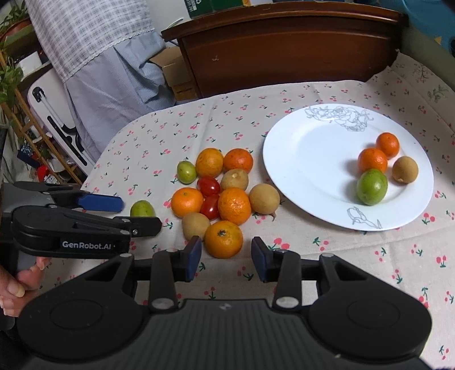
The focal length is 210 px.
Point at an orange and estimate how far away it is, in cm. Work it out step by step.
Location: (223, 240)
Endpoints: (223, 220), (223, 258)
Apparent span = 258 − 220 = 38 px
Real span ≈ 3.1 cm
Distance from the camera = focal length × real span ÷ apparent span = 210 × 3.1 ÷ 38 = 17.1 cm
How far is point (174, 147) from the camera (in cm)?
31.4
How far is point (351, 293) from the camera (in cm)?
5.5
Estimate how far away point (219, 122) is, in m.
0.322
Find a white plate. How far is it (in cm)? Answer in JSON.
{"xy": [312, 149], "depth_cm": 22.9}
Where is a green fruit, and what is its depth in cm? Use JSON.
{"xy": [372, 184], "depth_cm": 15.0}
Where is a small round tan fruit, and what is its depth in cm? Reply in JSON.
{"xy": [405, 170], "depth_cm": 15.0}
